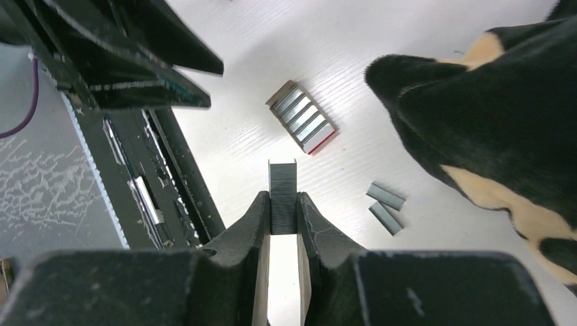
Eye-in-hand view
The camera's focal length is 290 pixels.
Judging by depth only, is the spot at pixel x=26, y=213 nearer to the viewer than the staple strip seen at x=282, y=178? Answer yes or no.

no

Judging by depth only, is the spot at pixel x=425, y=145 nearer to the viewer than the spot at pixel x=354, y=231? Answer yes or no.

yes

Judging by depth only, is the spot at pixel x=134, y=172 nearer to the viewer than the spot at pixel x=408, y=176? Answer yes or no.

no

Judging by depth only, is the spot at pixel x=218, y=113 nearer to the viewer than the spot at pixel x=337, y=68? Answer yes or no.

no

